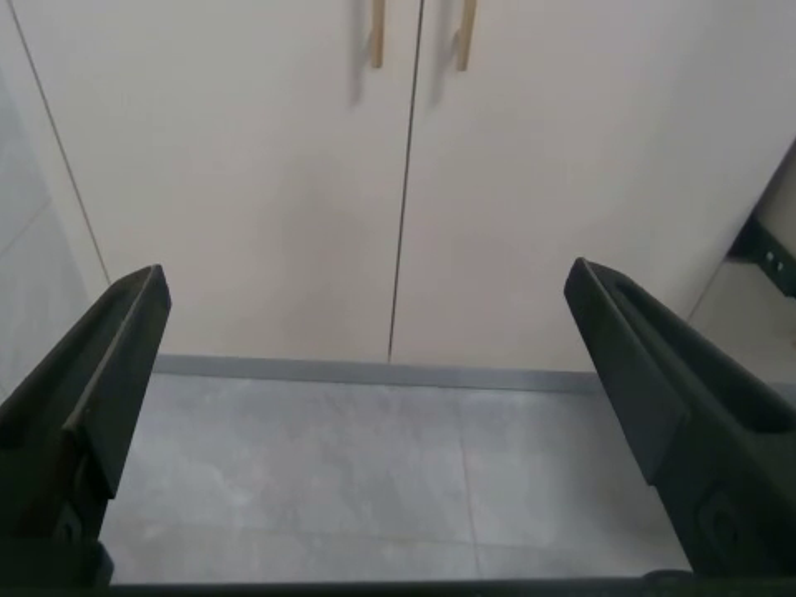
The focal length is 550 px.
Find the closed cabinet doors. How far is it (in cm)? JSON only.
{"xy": [400, 166], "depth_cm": 63.3}
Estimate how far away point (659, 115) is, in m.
0.568
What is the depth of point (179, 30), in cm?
54.6
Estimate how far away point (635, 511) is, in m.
0.814
